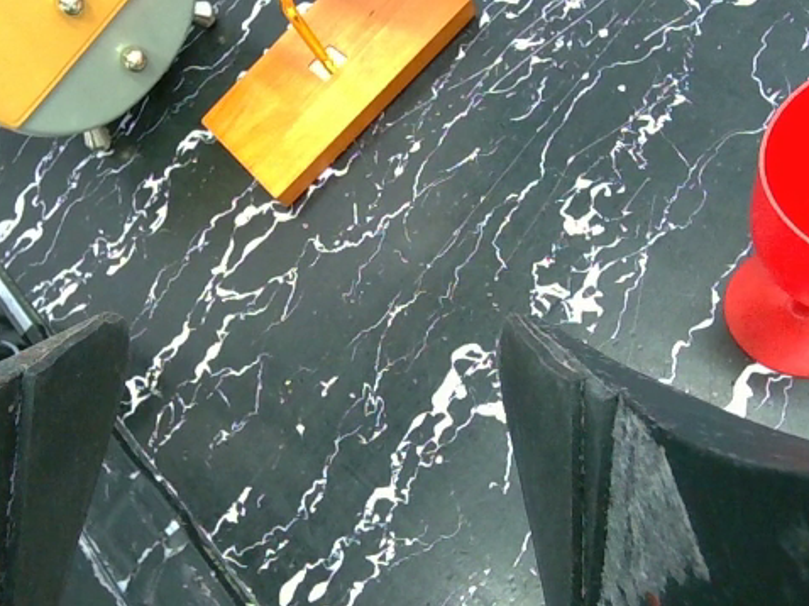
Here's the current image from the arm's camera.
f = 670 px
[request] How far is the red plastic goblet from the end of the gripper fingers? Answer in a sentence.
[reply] I estimate 219 mm.
